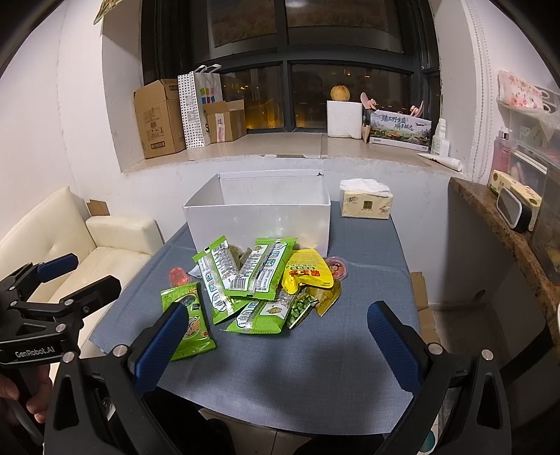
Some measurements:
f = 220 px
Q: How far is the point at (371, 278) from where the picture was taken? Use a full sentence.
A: The estimated depth of the point at (371, 278) from the camera is 37.4 cm.
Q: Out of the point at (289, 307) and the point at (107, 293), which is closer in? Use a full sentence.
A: Comparing the point at (289, 307) and the point at (107, 293), the smaller distance from the camera belongs to the point at (107, 293).
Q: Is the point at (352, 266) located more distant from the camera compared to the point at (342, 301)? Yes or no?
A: Yes
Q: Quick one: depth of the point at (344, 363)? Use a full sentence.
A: The point at (344, 363) is at a depth of 25.2 cm.
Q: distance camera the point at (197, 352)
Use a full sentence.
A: The distance from the camera to the point at (197, 352) is 26.9 cm.
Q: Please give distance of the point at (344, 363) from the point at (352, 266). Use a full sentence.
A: Going straight from the point at (344, 363) to the point at (352, 266) covers 20.1 cm.
